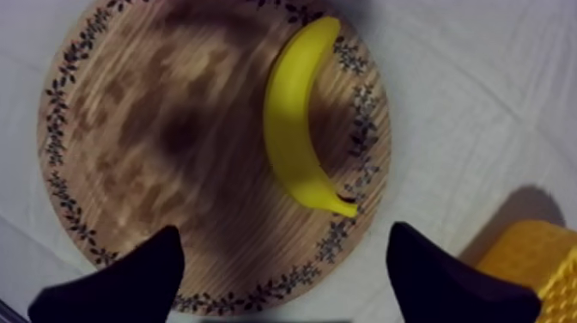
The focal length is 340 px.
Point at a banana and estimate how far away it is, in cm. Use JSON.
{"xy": [303, 179], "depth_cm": 23.2}
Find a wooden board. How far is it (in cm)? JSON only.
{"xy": [154, 162], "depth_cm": 25.3}
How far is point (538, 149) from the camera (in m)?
0.281
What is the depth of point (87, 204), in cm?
25.0
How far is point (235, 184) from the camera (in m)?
0.260
